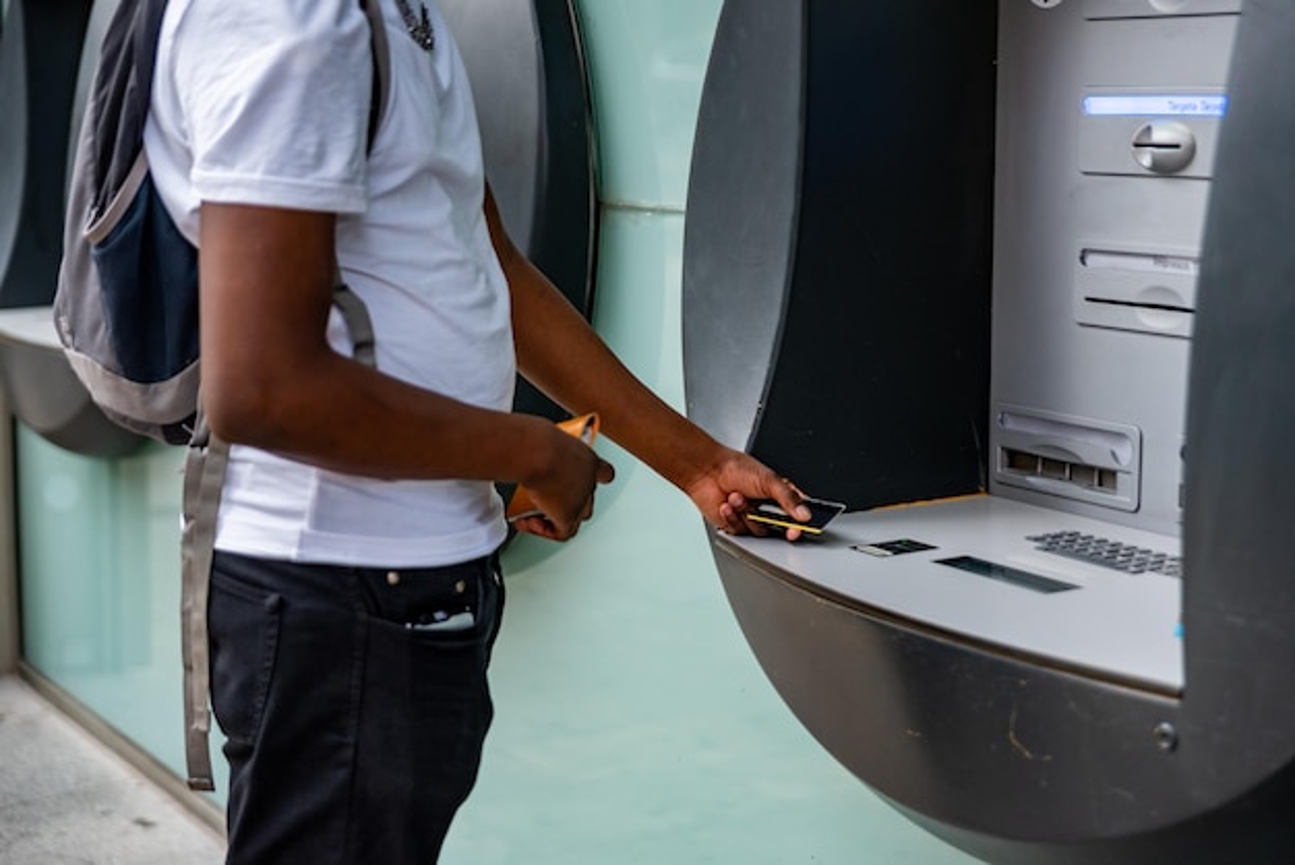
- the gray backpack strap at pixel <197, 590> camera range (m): 2.47
